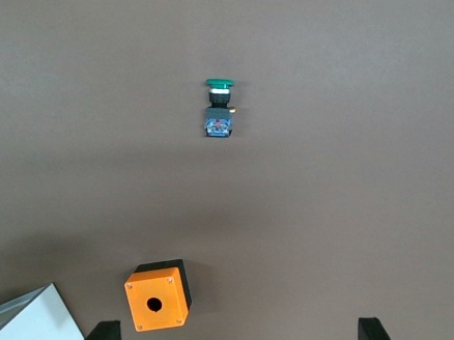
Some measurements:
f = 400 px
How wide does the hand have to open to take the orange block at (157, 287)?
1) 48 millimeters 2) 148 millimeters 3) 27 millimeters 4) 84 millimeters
4)
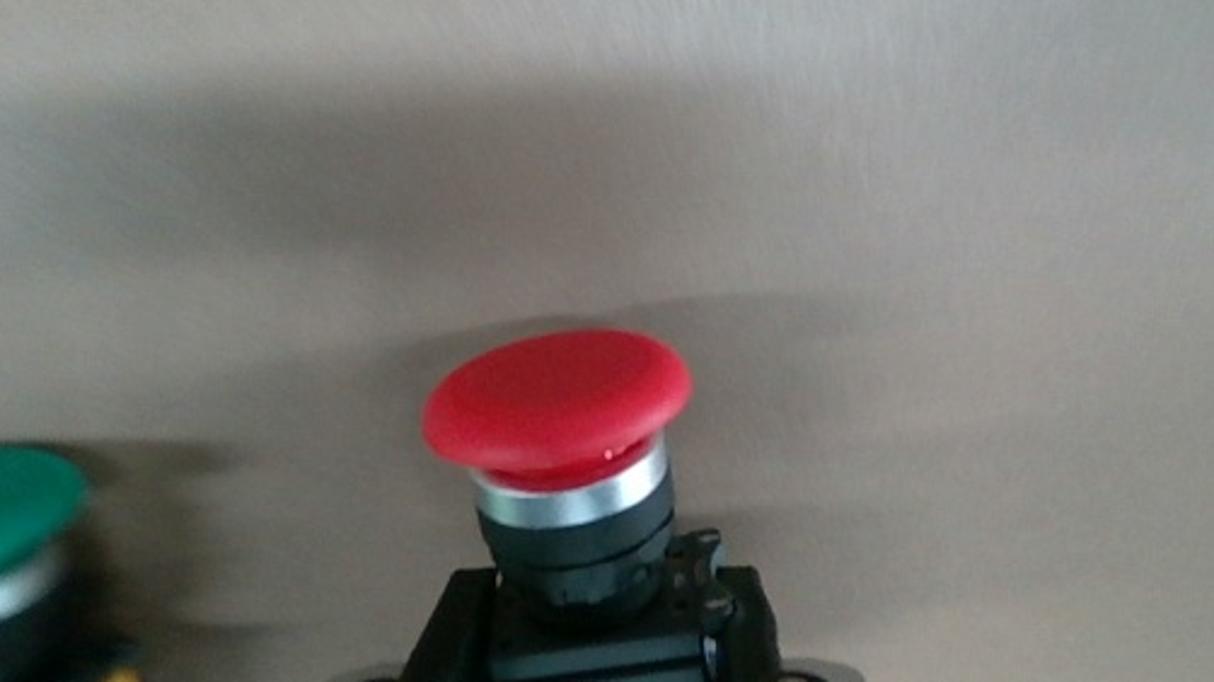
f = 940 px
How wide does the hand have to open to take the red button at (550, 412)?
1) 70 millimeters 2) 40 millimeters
2)
